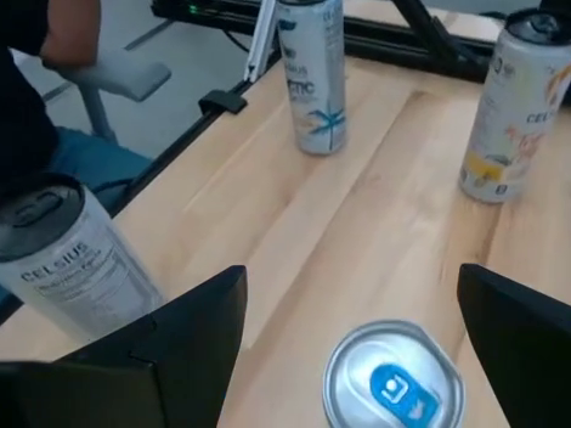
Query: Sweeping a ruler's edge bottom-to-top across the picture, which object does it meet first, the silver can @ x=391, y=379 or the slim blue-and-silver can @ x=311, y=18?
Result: the silver can
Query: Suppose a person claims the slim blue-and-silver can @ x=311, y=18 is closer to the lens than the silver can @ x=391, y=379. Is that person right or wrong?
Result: wrong
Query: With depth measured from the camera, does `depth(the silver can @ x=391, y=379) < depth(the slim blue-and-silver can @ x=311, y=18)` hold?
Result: yes
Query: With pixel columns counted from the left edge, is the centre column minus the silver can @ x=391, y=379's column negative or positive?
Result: negative
